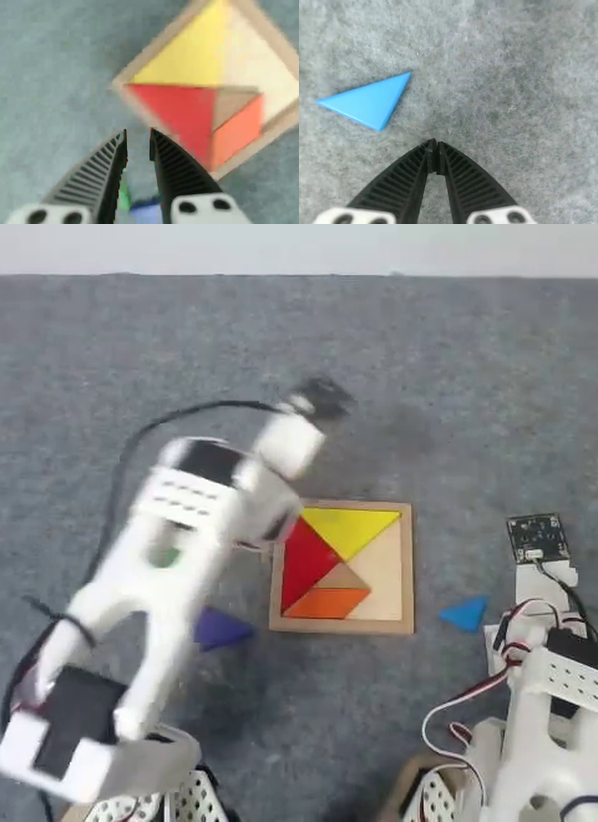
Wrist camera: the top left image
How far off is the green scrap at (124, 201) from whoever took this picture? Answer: 0.194 meters
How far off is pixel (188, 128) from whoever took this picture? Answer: 0.165 meters
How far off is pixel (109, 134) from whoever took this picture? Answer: 0.180 meters
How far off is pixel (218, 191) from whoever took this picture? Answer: 0.080 meters
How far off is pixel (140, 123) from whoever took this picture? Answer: 0.173 meters
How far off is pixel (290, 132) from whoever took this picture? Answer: 0.173 meters
